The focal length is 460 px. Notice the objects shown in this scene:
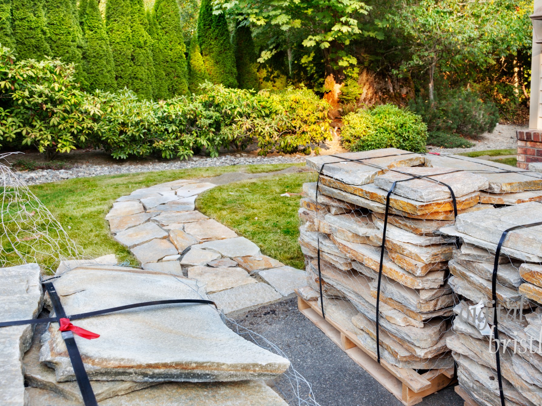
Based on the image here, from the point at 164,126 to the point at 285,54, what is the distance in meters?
5.51

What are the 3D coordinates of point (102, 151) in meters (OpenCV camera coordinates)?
(-3.42, -1.04, 9.39)

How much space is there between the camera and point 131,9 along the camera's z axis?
10023mm

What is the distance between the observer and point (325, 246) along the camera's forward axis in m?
2.75

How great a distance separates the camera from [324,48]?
10.5 meters

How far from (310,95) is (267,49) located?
3.65 metres

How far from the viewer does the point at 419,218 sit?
6.99 ft

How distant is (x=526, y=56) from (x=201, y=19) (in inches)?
380

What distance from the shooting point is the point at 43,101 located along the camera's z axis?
745cm

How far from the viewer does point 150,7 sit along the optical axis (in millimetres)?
19712

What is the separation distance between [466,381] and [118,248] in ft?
10.3

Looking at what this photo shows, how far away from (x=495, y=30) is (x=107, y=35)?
322 inches

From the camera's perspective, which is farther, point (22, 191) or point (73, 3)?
point (73, 3)

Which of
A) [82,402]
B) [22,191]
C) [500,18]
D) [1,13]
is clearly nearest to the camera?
[82,402]

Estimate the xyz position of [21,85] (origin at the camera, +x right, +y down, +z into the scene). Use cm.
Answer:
(-391, -184, 727)

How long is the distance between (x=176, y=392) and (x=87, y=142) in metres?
7.54

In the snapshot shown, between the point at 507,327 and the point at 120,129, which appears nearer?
the point at 507,327

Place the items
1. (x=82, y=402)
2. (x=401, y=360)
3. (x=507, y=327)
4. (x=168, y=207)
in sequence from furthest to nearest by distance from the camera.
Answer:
(x=168, y=207) > (x=401, y=360) > (x=507, y=327) > (x=82, y=402)

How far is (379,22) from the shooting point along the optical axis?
30.9 feet

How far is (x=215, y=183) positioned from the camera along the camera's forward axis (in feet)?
22.1

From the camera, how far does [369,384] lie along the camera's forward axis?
240cm

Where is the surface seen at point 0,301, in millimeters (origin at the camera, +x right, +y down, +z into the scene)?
(-1093, 397, 1877)
